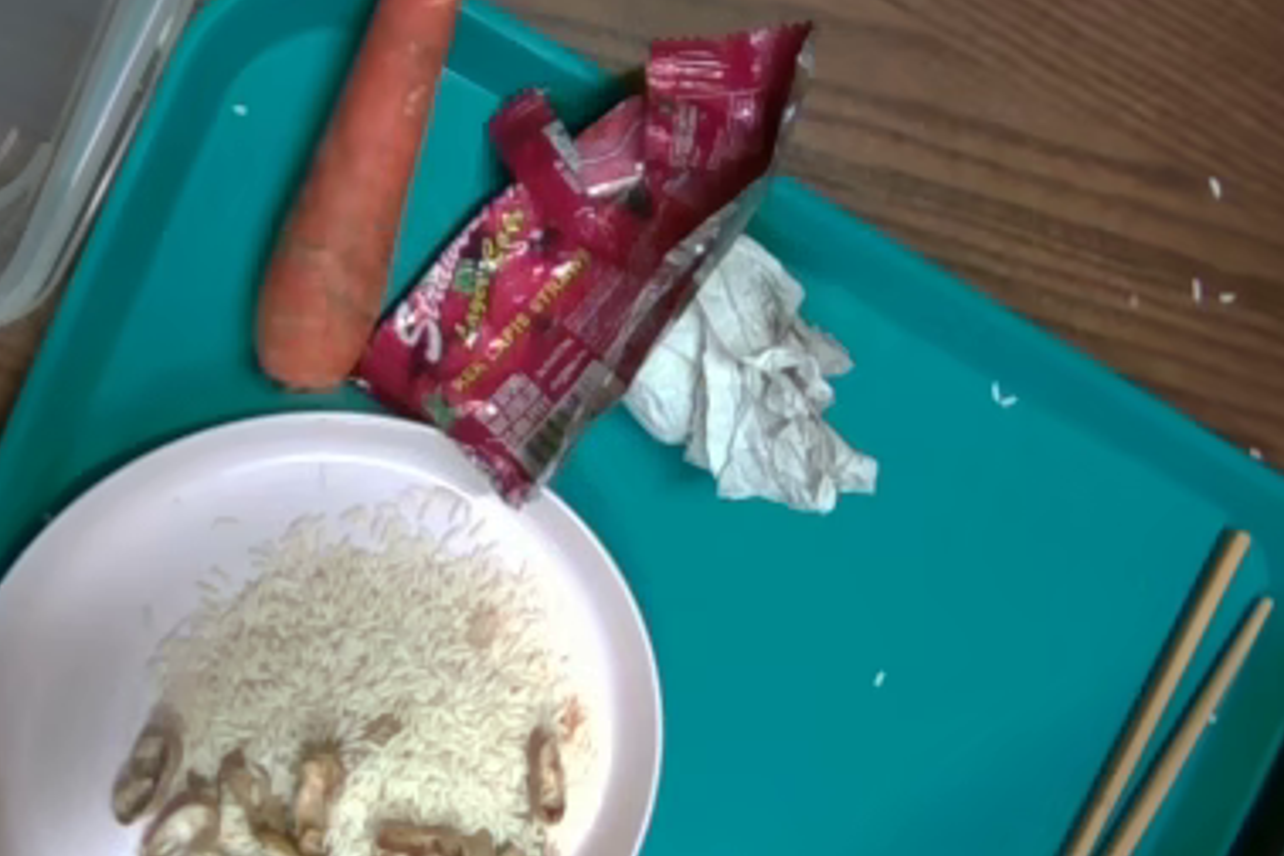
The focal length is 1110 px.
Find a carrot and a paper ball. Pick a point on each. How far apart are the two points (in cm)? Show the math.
Carrot: pixel (371, 157), depth: about 25.8 cm
Paper ball: pixel (762, 399), depth: about 28.2 cm
Difference across the image: about 11.1 cm
Depth difference = 28.2 - 25.8 = 2.4 cm
Distance = sqrt(difference across the image^2 + depth difference^2) = sqrt(11.1^2 + 2.4^2) = 11.4 cm
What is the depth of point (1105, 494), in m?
0.361
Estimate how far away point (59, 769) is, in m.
0.284
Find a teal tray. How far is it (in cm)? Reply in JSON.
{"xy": [898, 759], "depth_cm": 35.6}
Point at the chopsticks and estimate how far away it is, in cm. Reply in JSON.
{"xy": [1149, 796], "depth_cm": 38.2}
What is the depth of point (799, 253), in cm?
31.6
